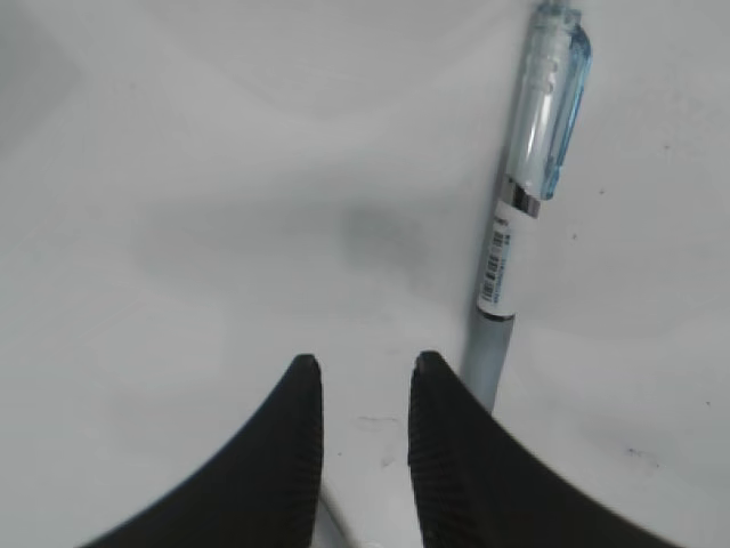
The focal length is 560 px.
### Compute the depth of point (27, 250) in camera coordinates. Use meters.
~0.190 m

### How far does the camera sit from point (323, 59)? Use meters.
~0.157 m

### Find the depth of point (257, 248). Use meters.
~0.181 m

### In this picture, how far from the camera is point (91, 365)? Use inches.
~8.1 in

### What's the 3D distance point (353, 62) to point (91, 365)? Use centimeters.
~14.4 cm

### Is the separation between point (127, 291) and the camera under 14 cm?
no

